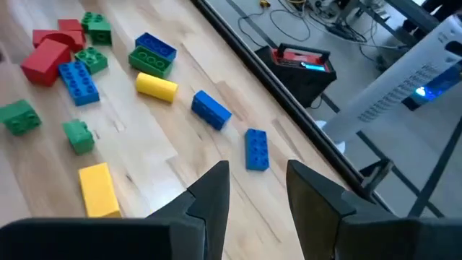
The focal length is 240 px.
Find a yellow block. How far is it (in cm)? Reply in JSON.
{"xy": [102, 205], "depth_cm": 25.1}
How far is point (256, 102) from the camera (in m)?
0.448
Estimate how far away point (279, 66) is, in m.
1.316
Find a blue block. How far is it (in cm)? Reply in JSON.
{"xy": [77, 79], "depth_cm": 33.0}
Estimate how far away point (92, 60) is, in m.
0.353
